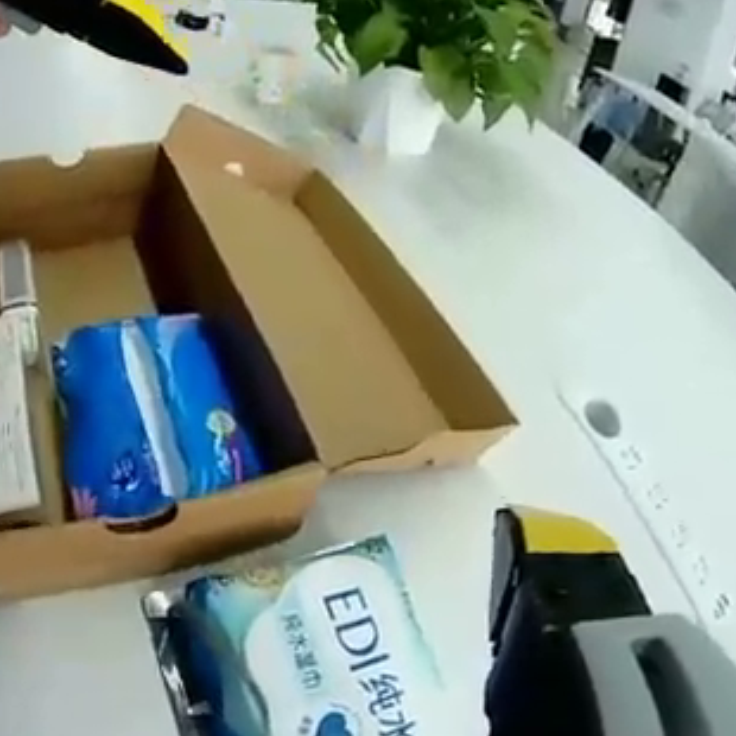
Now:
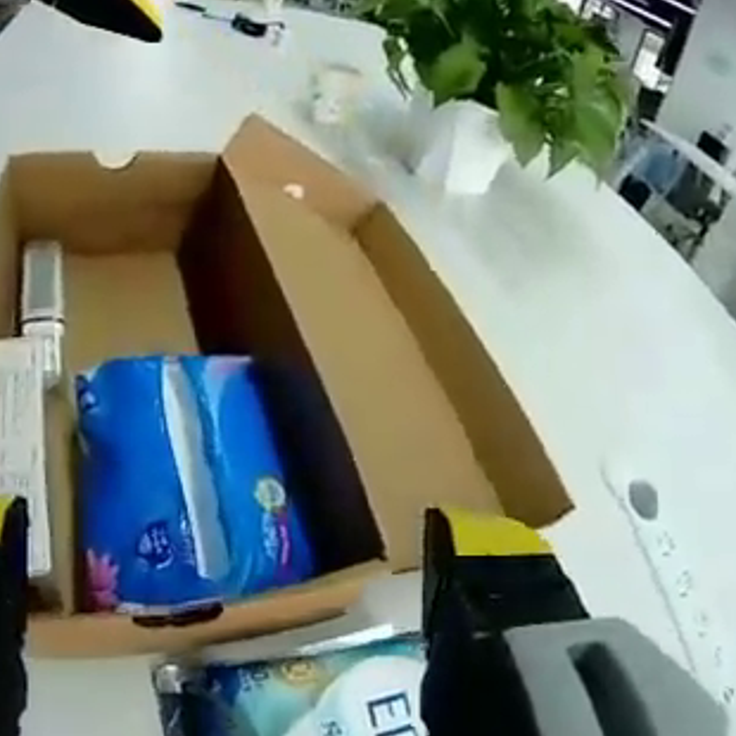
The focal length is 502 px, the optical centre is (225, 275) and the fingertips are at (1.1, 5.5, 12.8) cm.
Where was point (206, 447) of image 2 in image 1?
[163, 390]
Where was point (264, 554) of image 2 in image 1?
[219, 472]
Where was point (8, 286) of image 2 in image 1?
out of view
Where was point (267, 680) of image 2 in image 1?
[232, 583]
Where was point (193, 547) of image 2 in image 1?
[156, 470]
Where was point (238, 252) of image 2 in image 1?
[184, 228]
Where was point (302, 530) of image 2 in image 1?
[250, 449]
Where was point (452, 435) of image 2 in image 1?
[396, 367]
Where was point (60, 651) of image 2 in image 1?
[53, 584]
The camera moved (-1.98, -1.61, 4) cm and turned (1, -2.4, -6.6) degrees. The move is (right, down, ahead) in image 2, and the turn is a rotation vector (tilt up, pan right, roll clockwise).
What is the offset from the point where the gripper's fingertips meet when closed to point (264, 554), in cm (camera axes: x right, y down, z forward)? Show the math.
Same point in image 1: (219, 472)
Lens distortion: too large to triangulate
Depth ≈ 17.6 cm
Right of the camera ≈ 1.5 cm
Down from the camera ≈ 11.0 cm
From the fingertips = (right, down, depth) − fingertips = (1.5, 11.0, 17.6) − (1.1, 5.5, 12.8) = (0.4, 5.5, 4.8) cm
Would closing now pinch that exact spot? no
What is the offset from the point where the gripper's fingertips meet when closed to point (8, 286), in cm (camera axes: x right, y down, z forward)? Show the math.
Same point in image 1: out of view, so can't triangulate
Depth ≈ 29.6 cm
Right of the camera ≈ -13.7 cm
Down from the camera ≈ 0.7 cm
From the fingertips = (right, down, depth) − fingertips = (-13.7, 0.7, 29.6) − (1.1, 5.5, 12.8) = (-14.8, -4.8, 16.8) cm
Would closing now pinch that exact spot? no
